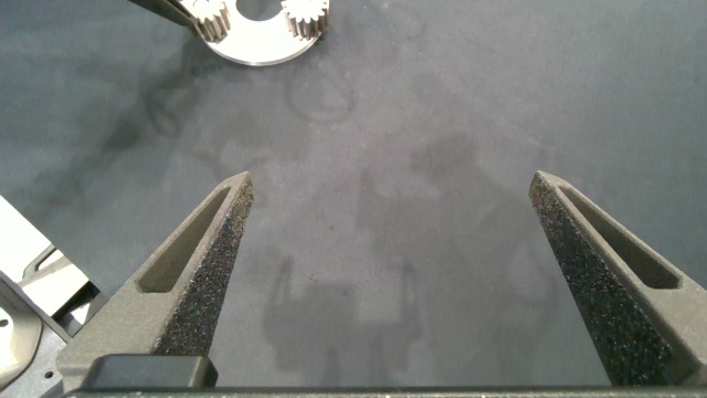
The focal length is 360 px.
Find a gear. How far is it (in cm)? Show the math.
Location: (313, 25)
Edge pixels: (287, 19), (327, 19)
Size in pixels = 327 − 287 = 40 px
Real size ≈ 3.7 cm
Depth = focal length × real size / size in pixels = 360 × 3.7 / 40 = 33.3 cm
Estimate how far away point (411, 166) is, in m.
0.34
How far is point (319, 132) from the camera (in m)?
0.34
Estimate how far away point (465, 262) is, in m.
0.32
